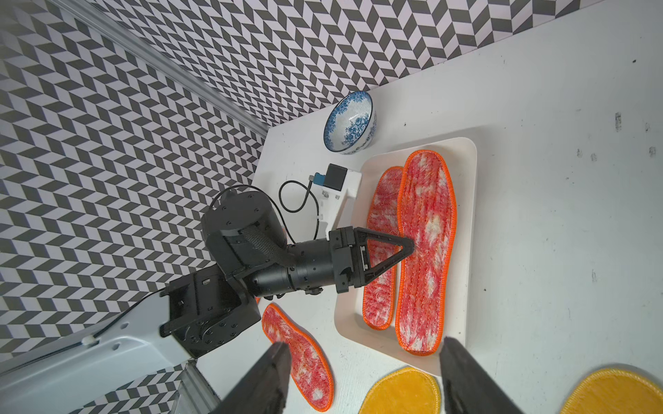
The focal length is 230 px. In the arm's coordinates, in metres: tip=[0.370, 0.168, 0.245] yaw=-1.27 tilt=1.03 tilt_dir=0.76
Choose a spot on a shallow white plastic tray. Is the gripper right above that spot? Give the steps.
Shallow white plastic tray: pixel (457, 150)
Spot straight below the gripper: (467, 334)
Offset right in the picture ≈ 0.029 m (measured in the arm's xy plane; from this camera angle, the point appears left of the landing spot)
Offset up in the picture ≈ 0.219 m
Picture right, in the arm's axes = (cos(yaw), sin(yaw)) = (cos(-1.27), sin(-1.27)) = (0.296, -0.955)
Picture up, in the arm's axes = (-sin(yaw), cos(yaw)) = (0.955, 0.296)
Move = offset right × picture right + offset up × picture up = 0.029 × (0.296, -0.955) + 0.219 × (0.955, 0.296) = (0.218, 0.037) m
New position = tip + move = (0.370, 0.168) + (0.218, 0.037) = (0.588, 0.205) m
Distance to move = √(0.218² + 0.037²) = 0.221 m
Lined up (within 0.02 m)? 0.221 ≥ 0.02, so no
